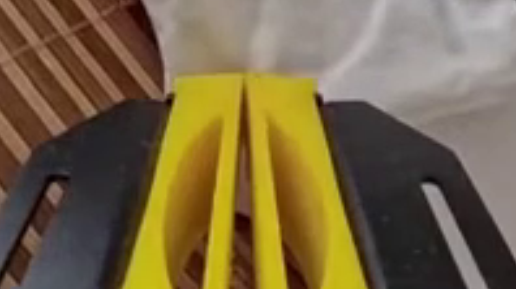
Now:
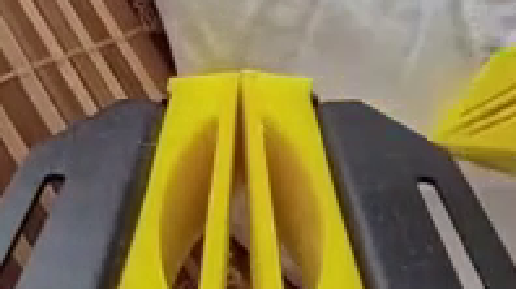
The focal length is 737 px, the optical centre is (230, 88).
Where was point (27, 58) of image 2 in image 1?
[6, 48]
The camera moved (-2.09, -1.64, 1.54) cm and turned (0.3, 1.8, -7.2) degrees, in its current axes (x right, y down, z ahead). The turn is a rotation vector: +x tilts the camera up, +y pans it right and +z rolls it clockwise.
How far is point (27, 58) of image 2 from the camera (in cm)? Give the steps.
Same point in image 1: (6, 48)
Lens distortion: too large to triangulate
Depth by eye ~ 29.0 cm
